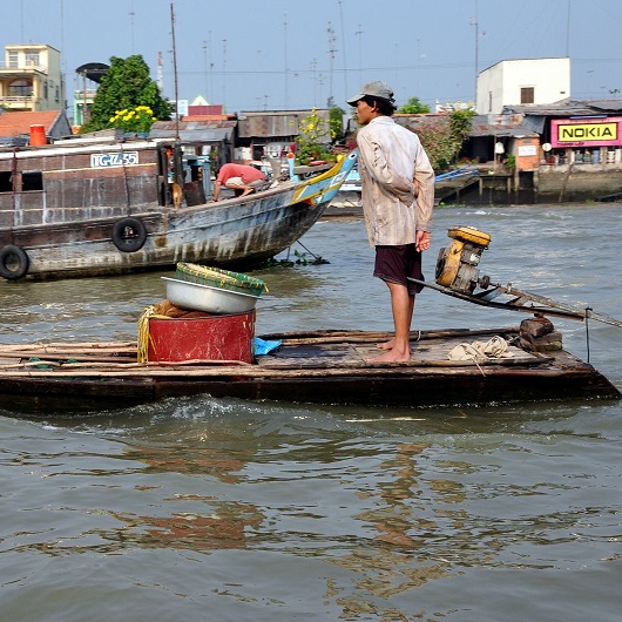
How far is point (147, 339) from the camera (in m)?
6.051
